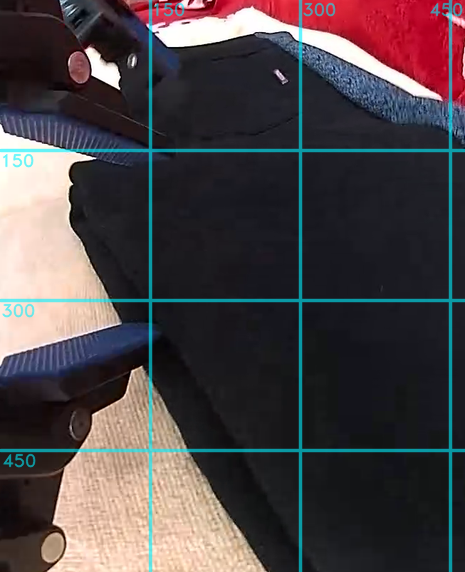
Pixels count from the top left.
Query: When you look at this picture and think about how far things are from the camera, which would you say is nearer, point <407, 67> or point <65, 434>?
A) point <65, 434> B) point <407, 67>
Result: A) point <65, 434>
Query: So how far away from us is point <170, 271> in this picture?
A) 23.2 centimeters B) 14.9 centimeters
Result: B) 14.9 centimeters
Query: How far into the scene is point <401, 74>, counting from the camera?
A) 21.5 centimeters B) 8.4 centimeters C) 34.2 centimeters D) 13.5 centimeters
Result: C) 34.2 centimeters
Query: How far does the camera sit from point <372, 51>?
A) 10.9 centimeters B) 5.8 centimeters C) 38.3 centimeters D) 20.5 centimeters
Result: C) 38.3 centimeters
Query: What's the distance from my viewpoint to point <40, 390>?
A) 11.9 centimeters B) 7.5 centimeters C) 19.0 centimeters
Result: B) 7.5 centimeters
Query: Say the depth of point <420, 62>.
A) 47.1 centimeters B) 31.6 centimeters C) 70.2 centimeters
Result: B) 31.6 centimeters
